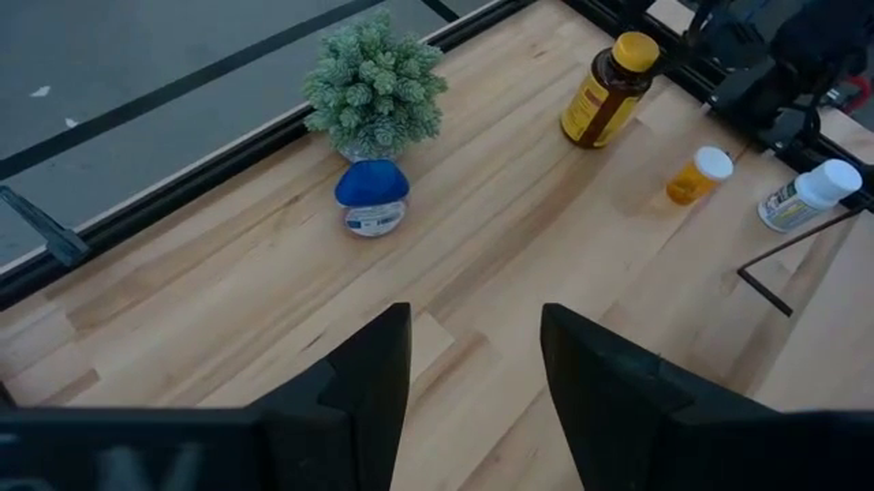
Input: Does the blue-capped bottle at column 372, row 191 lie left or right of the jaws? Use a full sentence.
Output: Relative to the gripper, the blue-capped bottle at column 372, row 191 is on the left.
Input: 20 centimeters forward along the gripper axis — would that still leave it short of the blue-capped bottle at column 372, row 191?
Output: yes
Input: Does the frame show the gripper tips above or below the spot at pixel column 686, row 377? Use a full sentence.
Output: The gripper tips appear above the spot at pixel column 686, row 377 in the frame.
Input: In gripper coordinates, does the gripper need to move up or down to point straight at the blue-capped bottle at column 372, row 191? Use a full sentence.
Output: To aim directly at the blue-capped bottle at column 372, row 191, the end effector must shift, in its own frame, down.
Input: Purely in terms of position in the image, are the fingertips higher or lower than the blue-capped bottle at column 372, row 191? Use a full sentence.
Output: In the image, the fingertips appear lower than the blue-capped bottle at column 372, row 191.
